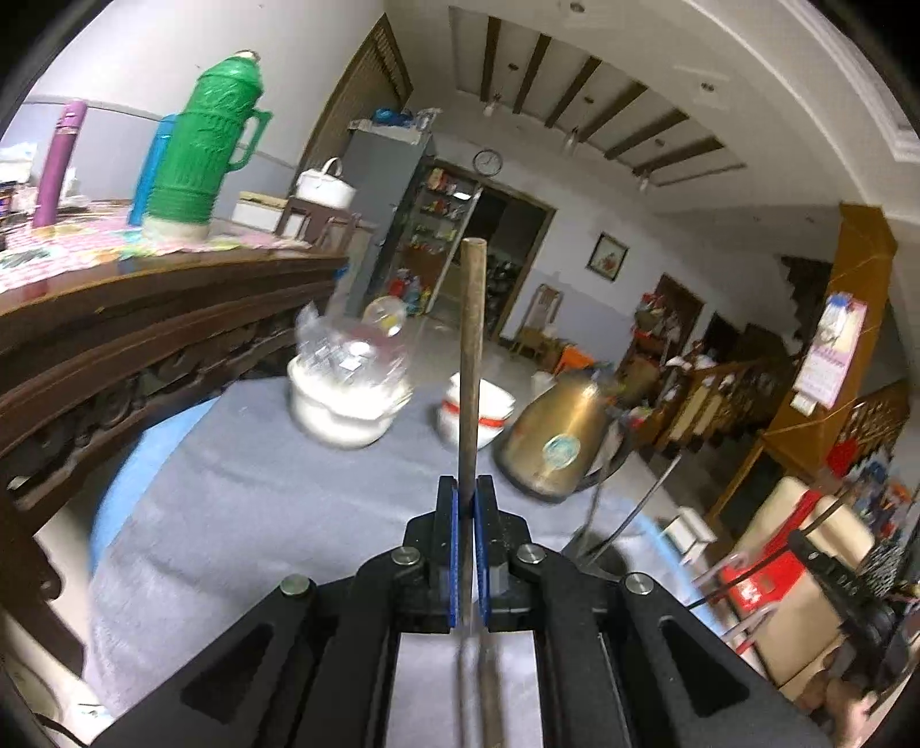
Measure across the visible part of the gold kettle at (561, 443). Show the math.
Physical size ≈ 21.2 cm
Edge pixels: (517, 486), (611, 397)
Apparent size = √((611 − 517)² + (486 − 397)²) = 129 px
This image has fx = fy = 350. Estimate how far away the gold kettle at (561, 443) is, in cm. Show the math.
Distance from the camera = focal length × physical size ÷ apparent size = 350 × 21.2 ÷ 129 = 57.5 cm
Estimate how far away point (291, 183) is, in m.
1.89
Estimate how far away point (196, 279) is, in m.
0.32
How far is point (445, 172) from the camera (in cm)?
398.9
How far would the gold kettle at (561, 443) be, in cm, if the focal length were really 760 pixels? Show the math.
Distance from the camera = focal length × physical size ÷ apparent size = 760 × 21.2 ÷ 129 = 124.9 cm
